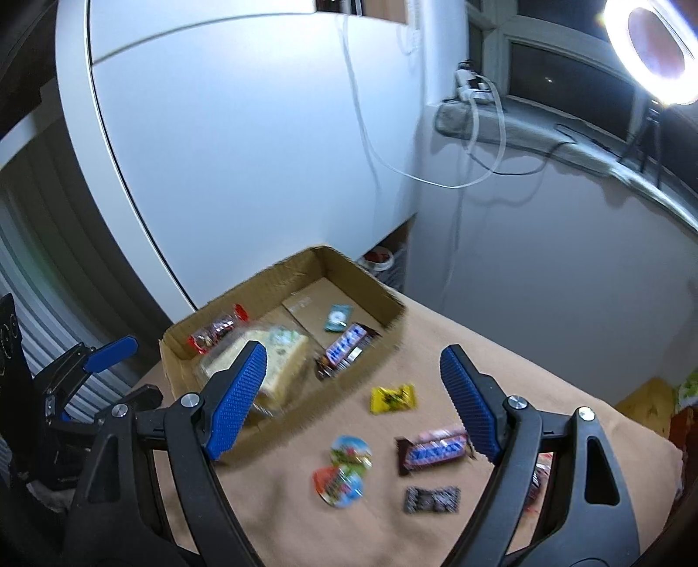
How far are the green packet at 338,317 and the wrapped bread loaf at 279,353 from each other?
roughly 10.2cm

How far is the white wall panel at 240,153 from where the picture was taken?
roughly 30.5cm

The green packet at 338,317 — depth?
roughly 33.6cm

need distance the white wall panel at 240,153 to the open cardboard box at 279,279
roughly 18.0cm

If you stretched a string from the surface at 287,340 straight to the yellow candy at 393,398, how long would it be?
roughly 12.7cm

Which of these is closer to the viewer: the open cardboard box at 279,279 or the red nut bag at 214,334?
the red nut bag

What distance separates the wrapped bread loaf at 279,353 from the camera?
roughly 25.3cm

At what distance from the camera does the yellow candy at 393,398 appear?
roughly 25.7cm

